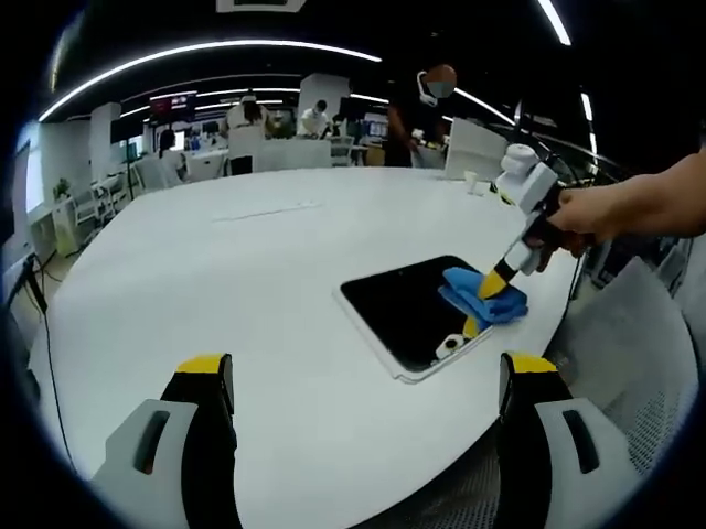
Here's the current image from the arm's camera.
Query: Say the depth of the white table at [221, 265]. Use a full sentence.
Result: The white table at [221, 265] sits 34.1 cm from the camera.
Query: Please compare the point at [339, 213] and the blue cloth at [505, 306] and say which is nearer to the camera. Use a full sentence.
Result: Comparing the point at [339, 213] with the blue cloth at [505, 306], the nearer to the camera is the blue cloth at [505, 306].
Query: Compute the depth of the point at [310, 315] in camera coordinates. Use a full sentence.
Result: From the viewpoint of this photo, the point at [310, 315] is 27.0 cm away.
Query: Depth check: which is nearer the camera, the point at [204, 321] or the point at [469, 203]? Use a full sentence.
Result: Comparing how far the point at [204, 321] and the point at [469, 203] are from the camera, the nearer is the point at [204, 321].
